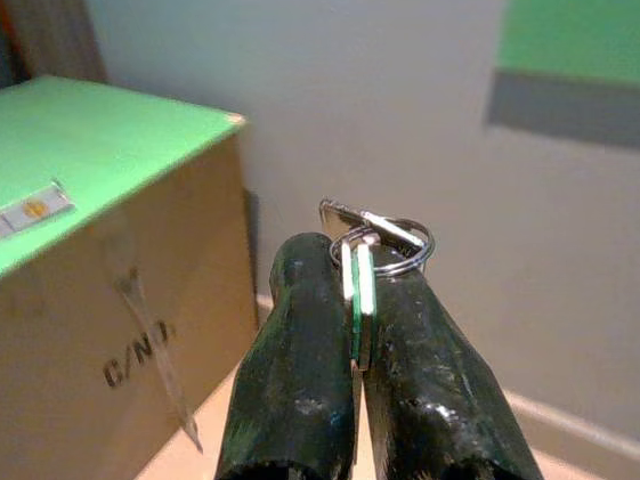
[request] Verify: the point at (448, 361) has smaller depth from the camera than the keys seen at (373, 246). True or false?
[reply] True.
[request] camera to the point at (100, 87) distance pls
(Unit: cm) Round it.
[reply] ~78 cm.
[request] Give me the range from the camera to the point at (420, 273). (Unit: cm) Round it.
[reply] ~8 cm.
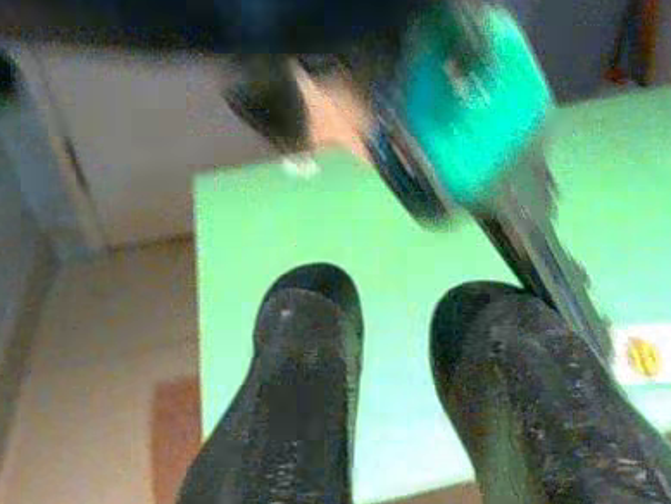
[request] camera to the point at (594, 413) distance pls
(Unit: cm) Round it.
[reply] ~6 cm.
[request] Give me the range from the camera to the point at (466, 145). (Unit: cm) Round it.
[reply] ~8 cm.
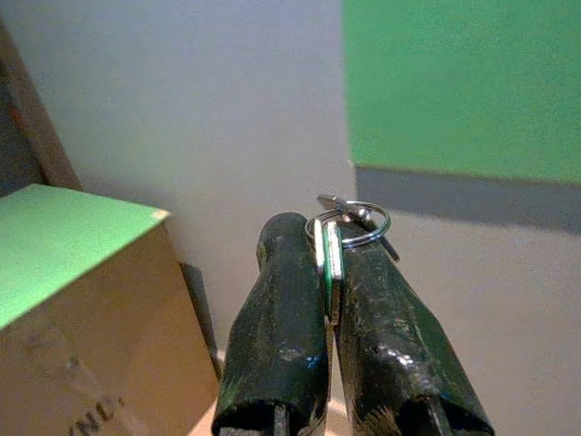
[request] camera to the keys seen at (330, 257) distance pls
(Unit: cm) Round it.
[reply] ~8 cm.
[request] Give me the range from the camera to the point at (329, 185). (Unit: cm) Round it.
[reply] ~47 cm.
